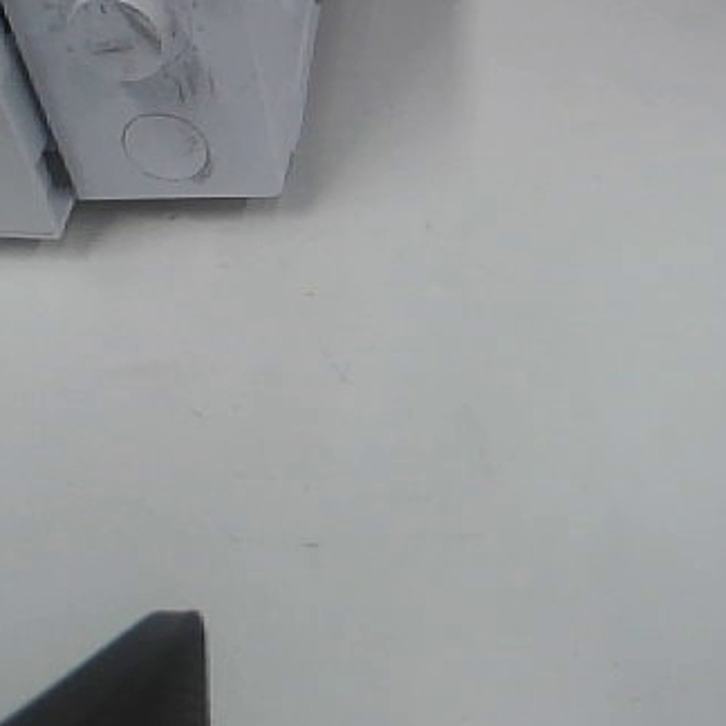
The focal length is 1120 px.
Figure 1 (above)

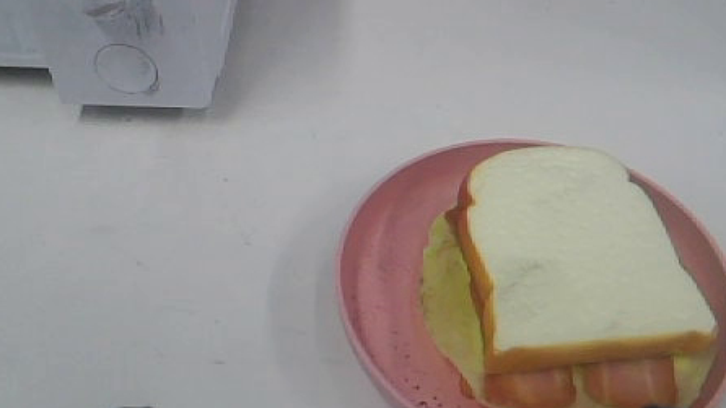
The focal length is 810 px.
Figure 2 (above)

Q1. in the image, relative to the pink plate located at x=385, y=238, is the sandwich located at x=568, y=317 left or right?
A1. Right.

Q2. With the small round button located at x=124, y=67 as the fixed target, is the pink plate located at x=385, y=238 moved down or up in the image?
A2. Up.

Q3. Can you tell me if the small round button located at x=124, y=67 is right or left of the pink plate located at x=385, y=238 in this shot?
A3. Left.

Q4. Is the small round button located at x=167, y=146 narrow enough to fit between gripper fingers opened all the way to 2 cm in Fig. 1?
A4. No.

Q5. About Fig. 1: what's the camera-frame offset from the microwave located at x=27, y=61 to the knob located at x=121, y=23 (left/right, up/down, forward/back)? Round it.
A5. Right: 5 cm; up: 1 cm; back: 3 cm.

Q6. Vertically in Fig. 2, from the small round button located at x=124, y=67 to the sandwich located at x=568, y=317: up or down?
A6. Down.

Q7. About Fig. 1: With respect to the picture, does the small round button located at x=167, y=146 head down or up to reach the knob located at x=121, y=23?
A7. Up.

